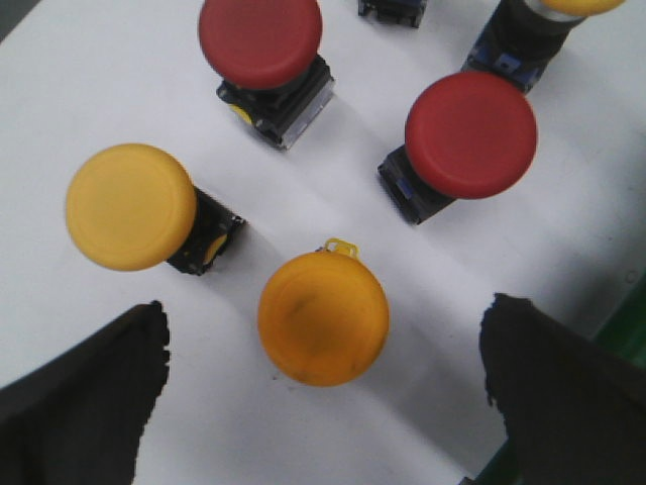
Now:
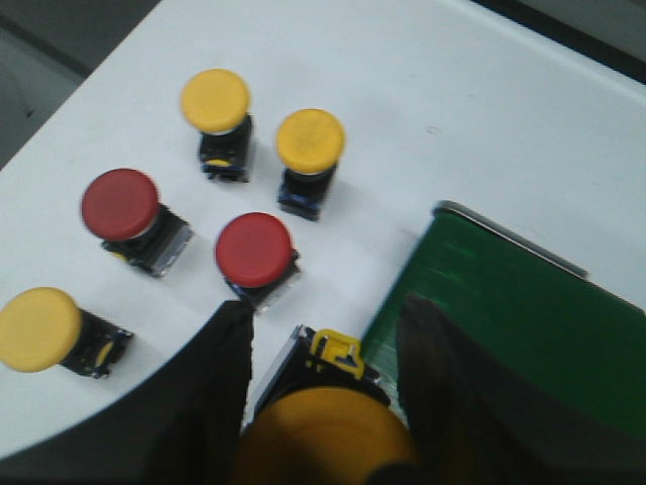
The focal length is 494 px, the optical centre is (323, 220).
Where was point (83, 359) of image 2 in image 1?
[187, 252]
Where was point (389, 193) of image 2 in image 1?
[631, 74]
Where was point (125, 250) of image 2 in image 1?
[254, 105]
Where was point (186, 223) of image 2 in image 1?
[331, 79]
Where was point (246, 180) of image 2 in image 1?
[416, 24]
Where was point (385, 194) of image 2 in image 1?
[625, 75]
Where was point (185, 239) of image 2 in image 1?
[323, 102]
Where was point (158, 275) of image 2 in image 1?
[285, 147]
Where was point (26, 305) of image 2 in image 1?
[117, 170]
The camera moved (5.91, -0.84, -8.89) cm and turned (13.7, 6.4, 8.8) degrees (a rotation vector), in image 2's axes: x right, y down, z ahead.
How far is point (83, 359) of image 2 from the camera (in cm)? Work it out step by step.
In image 1: (187, 252)
Lens distortion: small
Without the rotation = (187, 252) rotated by (-13.7, -6.4, -8.8) degrees = (133, 406)
Disparity in x = 133 - 83 = 50 px
Pixels from centre = 133 - 323 = -190 px
Depth = (focal length * move right - pixels from centre * move ahead) / disparity = (494 * 5.91 - (-190) * (-8.89)) / 50 = (2919.54 - 1689.1) / 50 = 1230.44 / 50 = 24.6 cm
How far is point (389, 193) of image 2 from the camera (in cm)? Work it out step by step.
In image 1: (631, 74)
Lens distortion: small
Without the rotation = (631, 74) rotated by (-13.7, -6.4, -8.8) degrees = (533, 164)
Disparity in x = 533 - 389 = 144 px
Pixels from centre = 533 - 323 = 210 px
Depth = (focal length * move right - pixels from centre * move ahead) / disparity = (494 * 5.91 - 210 * (-8.89)) / 144 = (2919.54 - (-1866.9)) / 144 = 4786.44 / 144 = 33.2 cm
